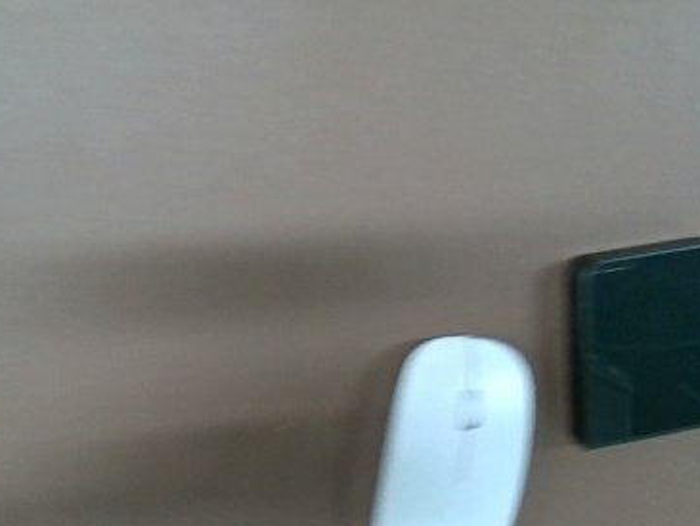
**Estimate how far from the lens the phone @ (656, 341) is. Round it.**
33 cm

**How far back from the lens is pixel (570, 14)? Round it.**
31 cm

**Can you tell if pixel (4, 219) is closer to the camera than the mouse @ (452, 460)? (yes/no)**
Yes

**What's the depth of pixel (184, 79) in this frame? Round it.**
28 cm

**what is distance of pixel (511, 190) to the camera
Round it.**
32 cm

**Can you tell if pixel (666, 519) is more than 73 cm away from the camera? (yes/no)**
No

